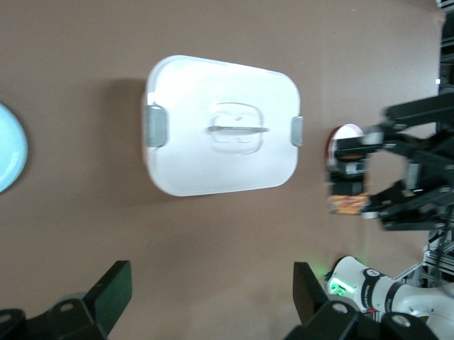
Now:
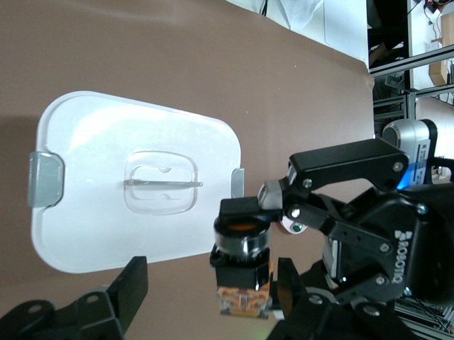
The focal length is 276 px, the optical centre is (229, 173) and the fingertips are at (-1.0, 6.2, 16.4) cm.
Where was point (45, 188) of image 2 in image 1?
[157, 133]
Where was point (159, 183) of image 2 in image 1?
[234, 128]
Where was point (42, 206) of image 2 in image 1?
[155, 146]
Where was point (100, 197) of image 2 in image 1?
[193, 140]
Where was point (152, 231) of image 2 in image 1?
[230, 167]
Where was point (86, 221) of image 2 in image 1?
[185, 158]
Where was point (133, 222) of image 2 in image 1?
[216, 160]
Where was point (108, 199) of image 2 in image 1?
[198, 141]
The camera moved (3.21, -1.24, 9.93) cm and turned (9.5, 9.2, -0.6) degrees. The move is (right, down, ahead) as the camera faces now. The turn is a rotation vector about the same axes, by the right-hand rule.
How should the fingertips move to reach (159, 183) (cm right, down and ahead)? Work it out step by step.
Match in image 1: (234, 128)
Lens distortion: small
With the camera's turn undone = (234, 128) rotated by (-9.5, -9.2, 0.6) degrees = (190, 174)
Disparity in x = 190 − 159 = 31 px
Pixels from centre = 190 − 229 = -39 px
Depth = (focal length × move right − pixels from centre × move ahead) ÷ disparity = (276 × 3.21 − (-39) × 9.93) ÷ 31 = (885.96 − (-387.27)) ÷ 31 = 1273.23 ÷ 31 = 41.1 cm
Right of the camera = (x − centre x) × depth ÷ focal length = (159 − 229) × 41.1 ÷ 276 = -10.4 cm
Down from the camera = (y − centre y) × depth ÷ focal length = (183 − 173) × 41.1 ÷ 276 = 1.5 cm
From the fingertips = (right, down, depth) − fingertips = (-10.4, 1.5, 41.1) − (-1.0, 6.2, 16.4) = (-9.4, -4.7, 24.7) cm
Is that point where the fingertips would close? no
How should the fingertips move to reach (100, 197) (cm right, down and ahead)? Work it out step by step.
Match in image 1: (193, 140)
Lens distortion: small
With the camera's turn undone = (193, 140) rotated by (-9.5, -9.2, 0.6) degrees = (147, 185)
Disparity in x = 147 − 100 = 47 px
Pixels from centre = 147 − 229 = -82 px
Depth = (focal length × move right − pixels from centre × move ahead) ÷ disparity = (276 × 3.21 − (-82) × 9.93) ÷ 47 = (885.96 − (-814.26)) ÷ 47 = 1700.22 ÷ 47 = 36.2 cm
Right of the camera = (x − centre x) × depth ÷ focal length = (100 − 229) × 36.2 ÷ 276 = -16.9 cm
Down from the camera = (y − centre y) × depth ÷ focal length = (197 − 173) × 36.2 ÷ 276 = 3.1 cm
From the fingertips = (right, down, depth) − fingertips = (-16.9, 3.1, 36.2) − (-1.0, 6.2, 16.4) = (-15.9, -3.1, 19.8) cm
Is that point where the fingertips would close? no
